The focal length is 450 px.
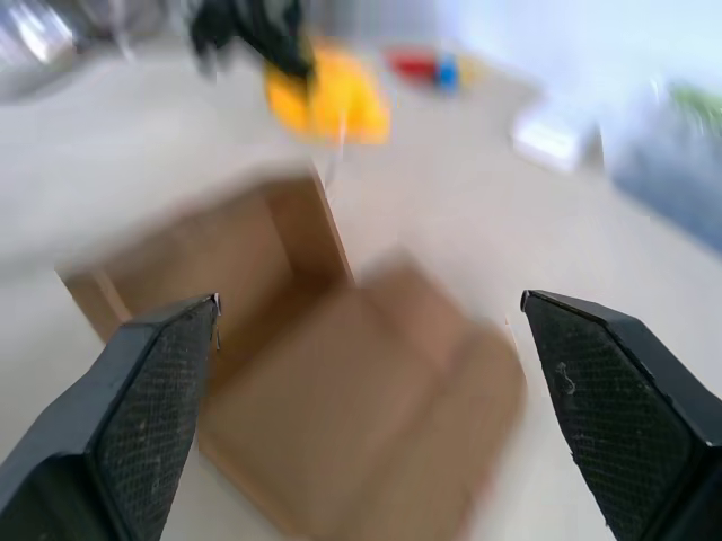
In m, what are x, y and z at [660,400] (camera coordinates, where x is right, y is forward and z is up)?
(0.043, 0.061, -0.018)

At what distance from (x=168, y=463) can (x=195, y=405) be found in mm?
16

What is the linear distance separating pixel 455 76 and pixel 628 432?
2.376 feet

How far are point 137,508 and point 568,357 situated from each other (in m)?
0.077

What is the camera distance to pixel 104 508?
5.7cm

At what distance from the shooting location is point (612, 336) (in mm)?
71

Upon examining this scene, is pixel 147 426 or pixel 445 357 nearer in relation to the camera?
pixel 147 426

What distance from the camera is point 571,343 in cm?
8.2

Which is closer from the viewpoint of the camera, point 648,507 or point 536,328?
point 648,507

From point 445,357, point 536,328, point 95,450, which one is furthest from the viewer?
point 445,357

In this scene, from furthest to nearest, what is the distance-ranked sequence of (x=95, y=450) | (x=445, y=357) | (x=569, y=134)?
(x=569, y=134) > (x=445, y=357) > (x=95, y=450)

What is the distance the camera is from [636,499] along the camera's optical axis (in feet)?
0.211

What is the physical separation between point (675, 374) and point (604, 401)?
12 mm

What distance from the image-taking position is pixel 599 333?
73mm

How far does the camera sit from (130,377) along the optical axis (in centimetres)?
6.4

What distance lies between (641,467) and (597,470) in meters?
0.012

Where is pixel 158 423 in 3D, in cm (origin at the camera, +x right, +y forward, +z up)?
(-3.1, 7.0, -2.5)

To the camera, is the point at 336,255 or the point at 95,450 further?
the point at 336,255

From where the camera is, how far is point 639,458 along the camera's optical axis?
6.4 cm

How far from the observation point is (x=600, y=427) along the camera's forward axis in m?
0.073

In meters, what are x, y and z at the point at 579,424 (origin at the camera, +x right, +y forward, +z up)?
(0.041, 0.079, -0.028)

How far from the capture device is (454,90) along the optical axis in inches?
27.32

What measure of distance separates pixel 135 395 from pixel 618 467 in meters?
0.074
